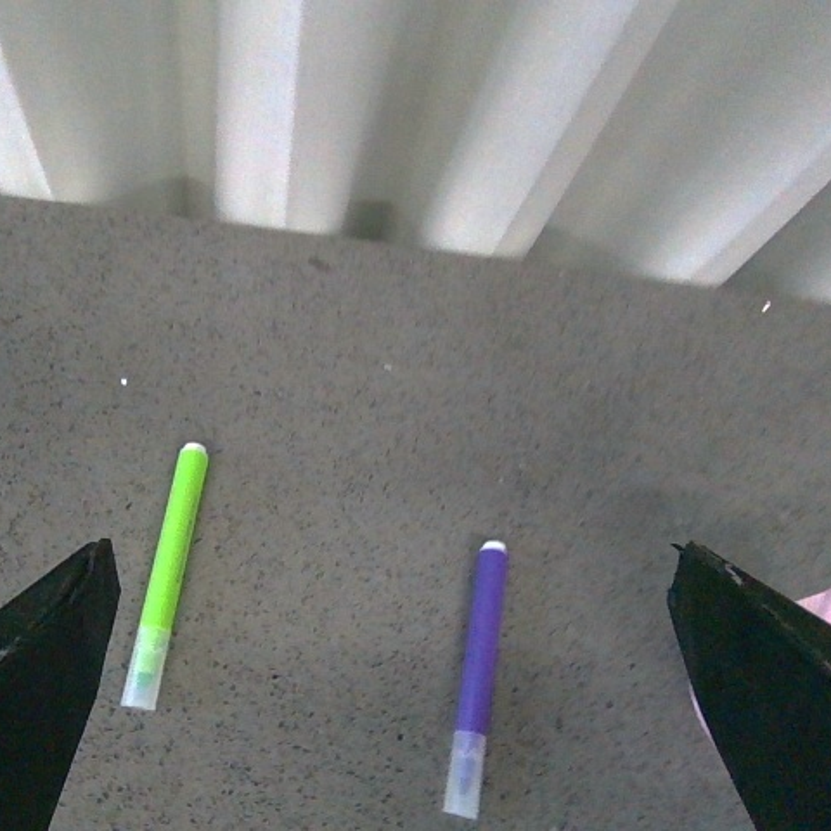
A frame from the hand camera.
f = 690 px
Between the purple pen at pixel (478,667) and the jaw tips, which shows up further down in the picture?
the purple pen at pixel (478,667)
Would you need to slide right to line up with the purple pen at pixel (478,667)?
yes
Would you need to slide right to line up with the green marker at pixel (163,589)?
no
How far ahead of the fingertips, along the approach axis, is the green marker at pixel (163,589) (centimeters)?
17.3 centimeters
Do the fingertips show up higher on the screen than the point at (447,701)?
yes
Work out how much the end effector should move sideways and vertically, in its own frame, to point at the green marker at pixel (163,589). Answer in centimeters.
left: 8.8 centimeters, then down: 16.7 centimeters
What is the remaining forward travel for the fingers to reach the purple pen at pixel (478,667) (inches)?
6.3 inches
